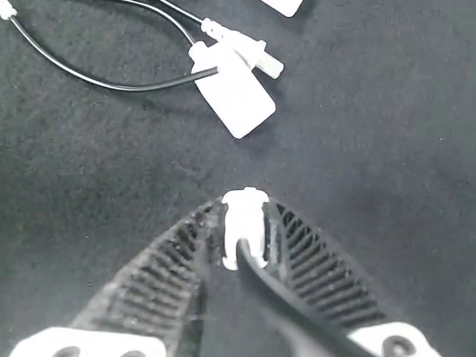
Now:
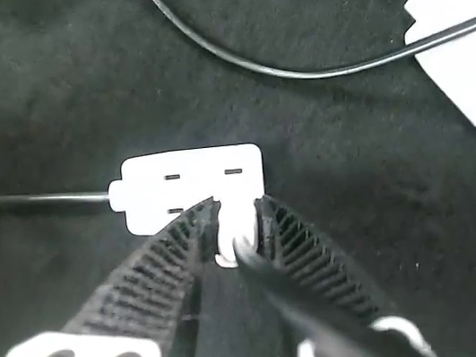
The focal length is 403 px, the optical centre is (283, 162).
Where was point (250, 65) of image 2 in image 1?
[88, 78]
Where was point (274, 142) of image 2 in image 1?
[100, 131]
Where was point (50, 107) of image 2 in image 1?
out of view
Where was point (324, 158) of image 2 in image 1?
[134, 144]
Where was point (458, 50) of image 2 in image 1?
[215, 84]
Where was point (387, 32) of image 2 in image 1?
[181, 68]
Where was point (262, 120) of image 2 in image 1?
[91, 115]
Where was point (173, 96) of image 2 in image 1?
[25, 92]
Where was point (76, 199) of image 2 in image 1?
out of view
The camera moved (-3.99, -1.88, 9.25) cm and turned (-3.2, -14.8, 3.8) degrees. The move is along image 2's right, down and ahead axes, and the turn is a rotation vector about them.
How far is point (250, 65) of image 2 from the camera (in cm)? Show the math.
Match in image 1: (88, 78)
Lens distortion: small
Corrected for the turn = (88, 78) rotated by (3.2, 14.8, -3.8) degrees = (198, 71)
Shift in x = 198 - 250 = -52 px
Pixels from centre = 198 - 283 = -85 px
Depth = (focal length * move right - pixels from centre * move ahead) / shift = (403 * (-3.99) - (-85) * 9.25) / (-52) = (-1607.97 - (-786.25)) / (-52) = -821.72 / (-52) = 15.8 cm
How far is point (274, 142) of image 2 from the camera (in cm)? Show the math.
Match in image 1: (100, 131)
Lens distortion: small
Corrected for the turn = (100, 131) rotated by (3.2, 14.8, -3.8) degrees = (212, 119)
Shift in x = 212 - 274 = -62 px
Pixels from centre = 212 - 283 = -71 px
Depth = (focal length * move right - pixels from centre * move ahead) / shift = (403 * (-3.99) - (-71) * 9.25) / (-62) = (-1607.97 - (-656.75)) / (-62) = -951.22 / (-62) = 15.3 cm
